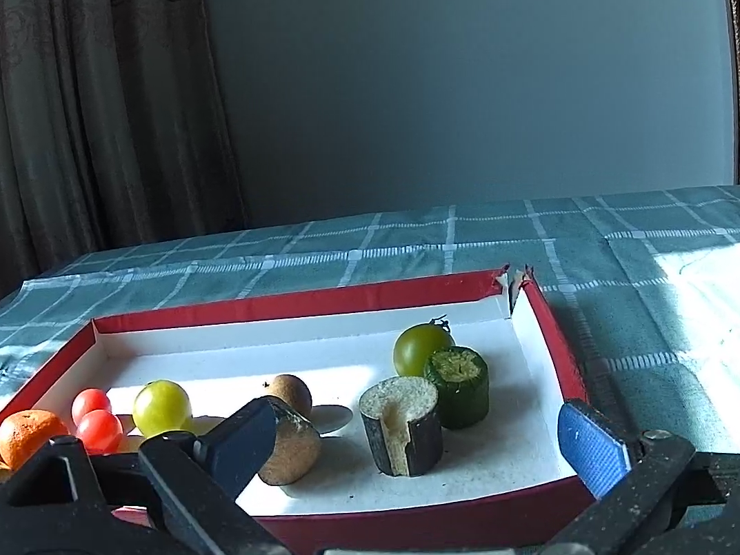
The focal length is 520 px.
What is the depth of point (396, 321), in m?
0.338
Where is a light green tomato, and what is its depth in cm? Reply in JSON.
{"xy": [160, 409], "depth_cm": 24.0}
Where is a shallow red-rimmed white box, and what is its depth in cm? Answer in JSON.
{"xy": [493, 456], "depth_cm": 22.4}
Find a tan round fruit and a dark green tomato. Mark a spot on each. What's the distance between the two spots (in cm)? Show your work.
Tan round fruit: pixel (286, 387), depth ~ 25.2 cm
Dark green tomato: pixel (421, 340), depth ~ 27.0 cm
Difference in the image plane ~ 7.2 cm
Depth difference = 27.0 - 25.2 = 1.8 cm
Total distance = sqrt(difference in the image plane**2 + depth difference**2) = sqrt(7.2**2 + 1.8**2) = 7.4 cm
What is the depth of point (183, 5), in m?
1.122
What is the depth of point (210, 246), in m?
0.597
